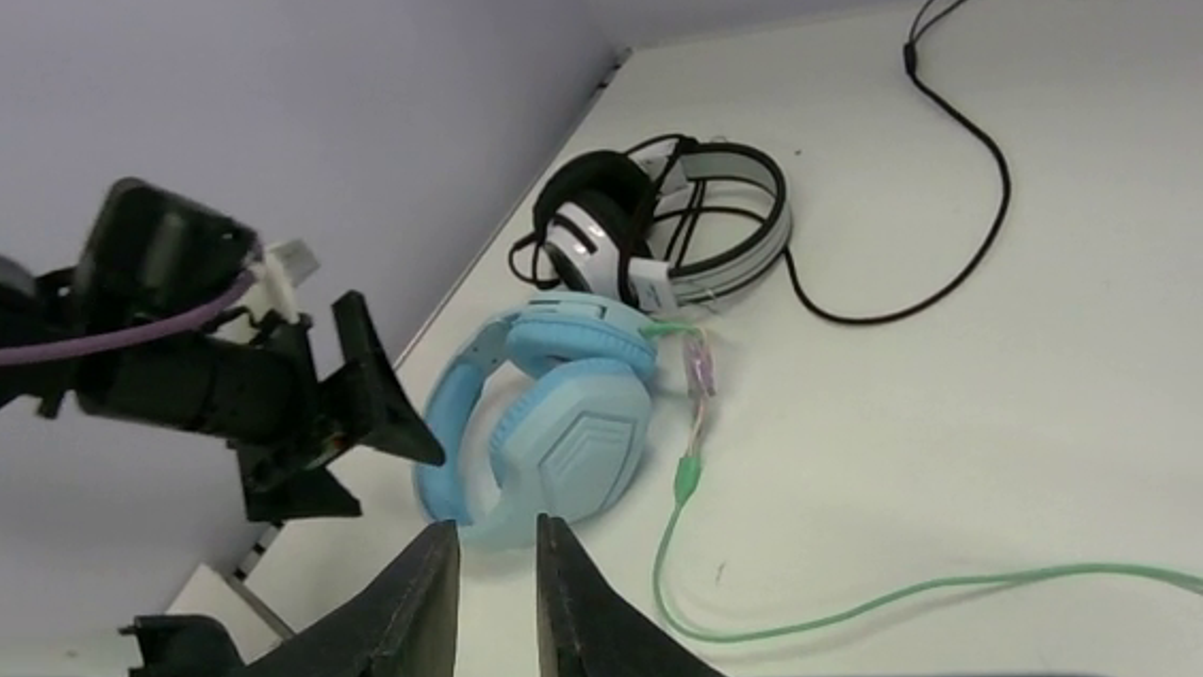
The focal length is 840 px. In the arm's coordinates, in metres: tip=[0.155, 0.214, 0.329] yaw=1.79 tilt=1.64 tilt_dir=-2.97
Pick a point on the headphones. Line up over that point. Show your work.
Headphones: pixel (567, 446)
Going straight down, the gripper lands: below the image
Gap right in the image ≈ -0.113 m
Gap up in the image ≈ 0.258 m
Image right, in the arm's axes = (cos(yaw), sin(yaw)) = (cos(1.79), sin(1.79)) = (-0.217, 0.976)
Image up, in the arm's axes = (-sin(yaw), cos(yaw)) = (-0.976, -0.217)
Move = gap right * image right + gap up * image up = -0.113 * (-0.217, 0.976) + 0.258 * (-0.976, -0.217) = (-0.227, -0.166) m
Goal = tip + move = (0.155, 0.214) + (-0.227, -0.166) = (-0.072, 0.048) m
Distance to move = sqrt((-0.227)^2 + (-0.166)^2) = 0.281 m
Already lined up (within 0.02 m)? 0.281 >= 0.02, so no
